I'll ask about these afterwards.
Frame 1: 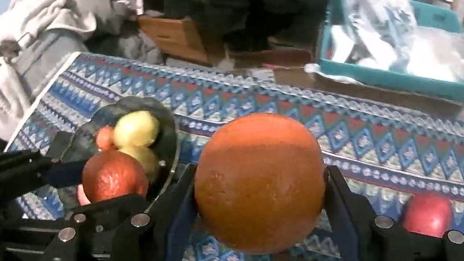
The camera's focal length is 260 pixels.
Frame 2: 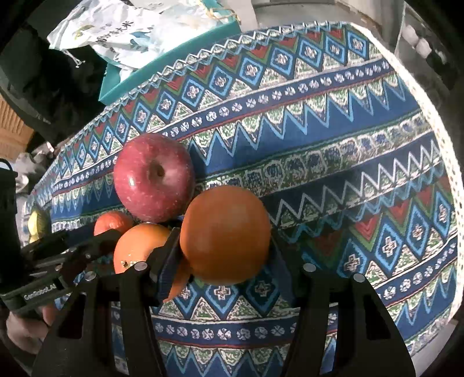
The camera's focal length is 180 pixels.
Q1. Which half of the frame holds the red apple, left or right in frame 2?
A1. Left.

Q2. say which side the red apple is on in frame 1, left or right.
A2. Right.

